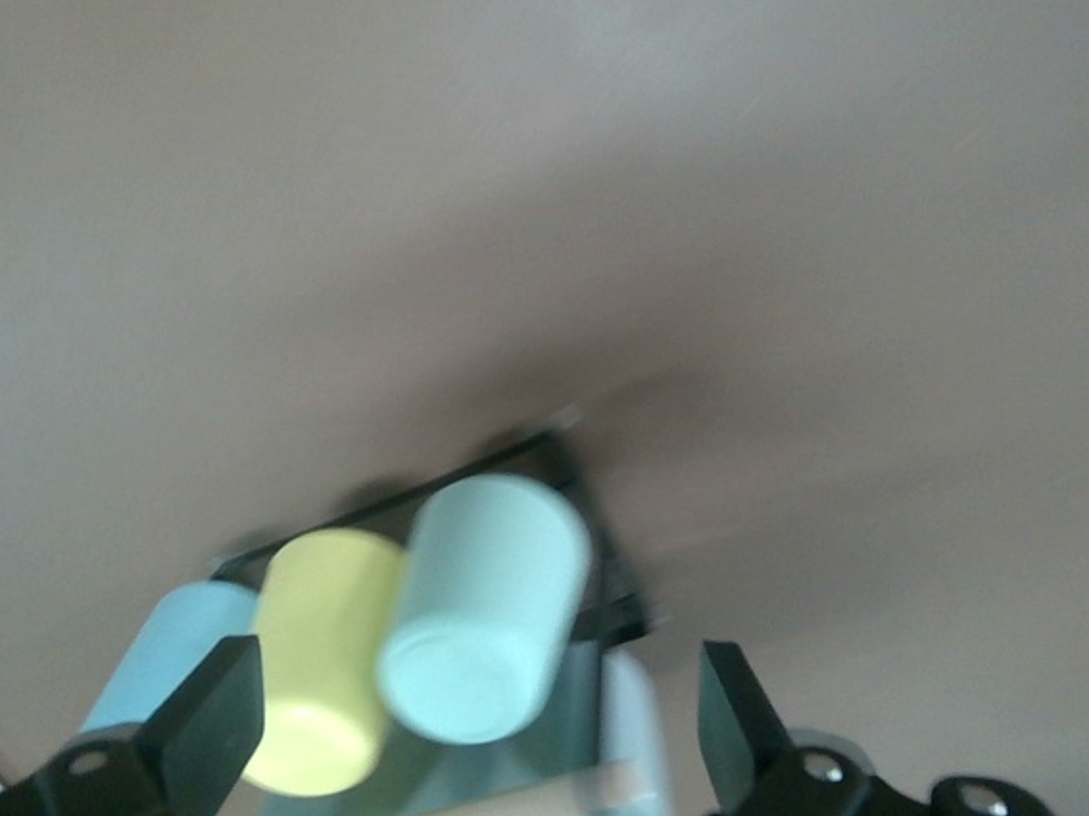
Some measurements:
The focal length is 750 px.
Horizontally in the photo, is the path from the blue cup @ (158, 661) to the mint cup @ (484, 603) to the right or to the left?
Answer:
Right.
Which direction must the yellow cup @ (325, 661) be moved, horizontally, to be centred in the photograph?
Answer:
Right.
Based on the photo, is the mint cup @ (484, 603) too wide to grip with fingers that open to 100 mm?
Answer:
Nope.
